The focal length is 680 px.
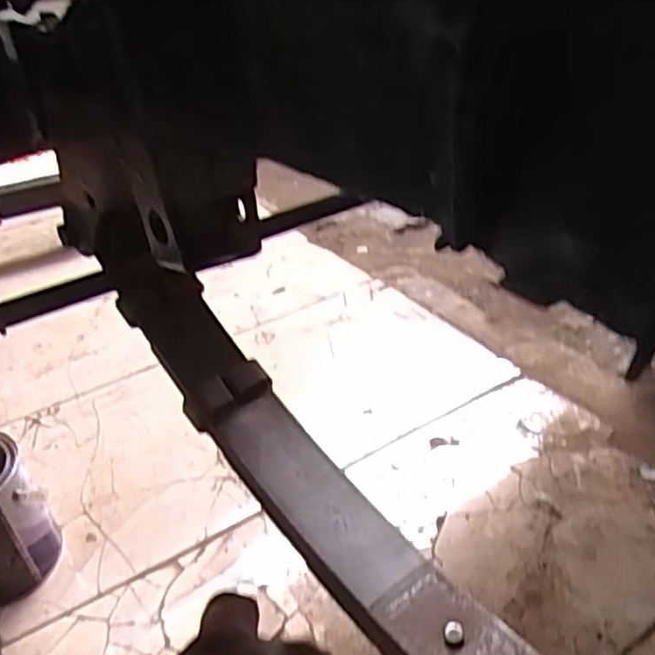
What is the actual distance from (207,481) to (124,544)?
13.6cm

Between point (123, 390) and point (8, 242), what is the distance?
60.0cm

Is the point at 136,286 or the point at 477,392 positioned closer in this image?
the point at 136,286

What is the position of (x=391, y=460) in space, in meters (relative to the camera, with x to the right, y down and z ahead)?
(0.088, 0.182, 0.910)

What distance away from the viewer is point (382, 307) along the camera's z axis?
1.263 meters

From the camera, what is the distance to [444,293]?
1.241 m

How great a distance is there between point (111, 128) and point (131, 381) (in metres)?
0.673

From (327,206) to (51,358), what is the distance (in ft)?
2.352

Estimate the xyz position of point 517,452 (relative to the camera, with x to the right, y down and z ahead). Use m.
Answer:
(0.259, 0.170, 0.900)

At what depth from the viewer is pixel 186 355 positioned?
0.585 m

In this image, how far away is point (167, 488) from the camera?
0.892m

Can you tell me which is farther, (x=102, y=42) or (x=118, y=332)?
(x=118, y=332)

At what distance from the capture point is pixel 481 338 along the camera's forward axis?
1.127 m

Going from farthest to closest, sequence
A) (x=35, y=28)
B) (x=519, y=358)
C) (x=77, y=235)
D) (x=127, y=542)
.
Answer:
(x=519, y=358) > (x=127, y=542) > (x=77, y=235) > (x=35, y=28)

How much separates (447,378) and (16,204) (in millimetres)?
899

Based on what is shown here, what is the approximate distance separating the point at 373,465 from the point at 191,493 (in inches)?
9.75

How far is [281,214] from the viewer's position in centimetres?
63.4

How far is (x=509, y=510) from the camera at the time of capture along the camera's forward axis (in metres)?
0.826

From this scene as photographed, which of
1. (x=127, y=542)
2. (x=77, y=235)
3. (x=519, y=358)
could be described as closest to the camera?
(x=77, y=235)

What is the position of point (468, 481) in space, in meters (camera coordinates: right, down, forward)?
(0.186, 0.203, 0.874)

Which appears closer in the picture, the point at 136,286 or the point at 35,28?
the point at 35,28

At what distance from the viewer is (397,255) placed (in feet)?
4.496

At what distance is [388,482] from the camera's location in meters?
0.887
